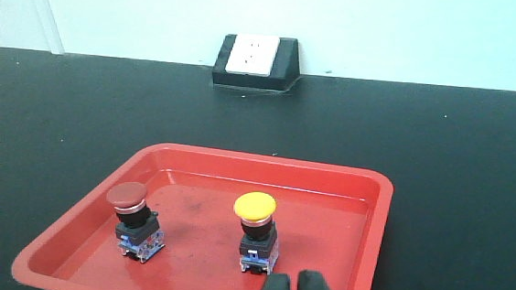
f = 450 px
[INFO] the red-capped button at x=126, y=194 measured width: 0.037 metres
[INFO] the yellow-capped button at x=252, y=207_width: 0.037 metres
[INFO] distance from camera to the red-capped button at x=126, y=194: 0.434 metres
